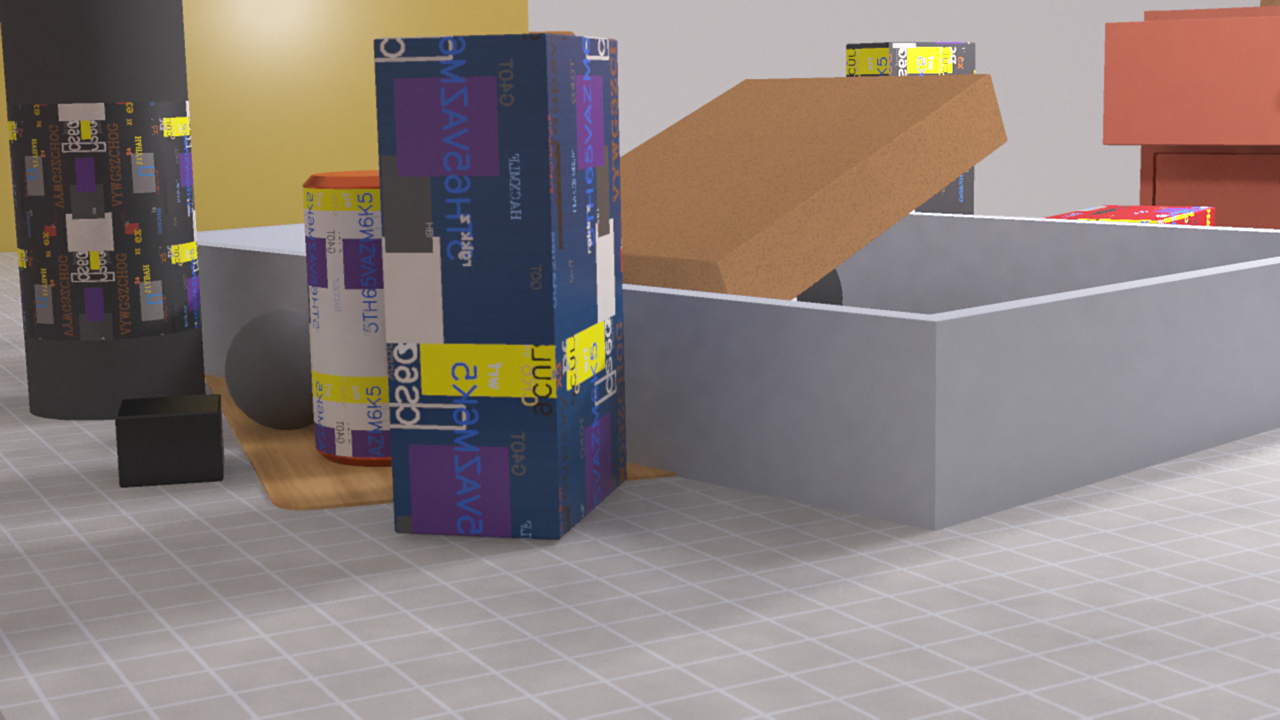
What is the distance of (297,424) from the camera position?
2.657 ft

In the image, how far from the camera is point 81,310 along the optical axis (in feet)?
2.81

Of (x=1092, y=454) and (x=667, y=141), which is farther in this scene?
(x=667, y=141)

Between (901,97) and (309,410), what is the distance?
0.33m

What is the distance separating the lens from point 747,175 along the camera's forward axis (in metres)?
0.85

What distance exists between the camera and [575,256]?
62.3 cm

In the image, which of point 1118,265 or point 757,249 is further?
point 1118,265

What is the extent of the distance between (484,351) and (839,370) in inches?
5.23

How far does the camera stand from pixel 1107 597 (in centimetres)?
53.7

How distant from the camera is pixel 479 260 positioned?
23.69 inches

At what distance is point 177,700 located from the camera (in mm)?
462

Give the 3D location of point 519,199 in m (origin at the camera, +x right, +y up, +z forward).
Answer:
(-0.041, 0.055, 0.595)

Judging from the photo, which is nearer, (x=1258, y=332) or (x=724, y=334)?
(x=724, y=334)

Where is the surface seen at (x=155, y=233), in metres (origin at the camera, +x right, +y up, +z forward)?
(-0.240, 0.063, 0.865)

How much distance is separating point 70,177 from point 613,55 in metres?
0.32

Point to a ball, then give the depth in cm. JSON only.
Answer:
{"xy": [273, 370], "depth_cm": 79.2}

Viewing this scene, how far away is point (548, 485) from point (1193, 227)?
1.641 ft

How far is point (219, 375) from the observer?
98.1 centimetres
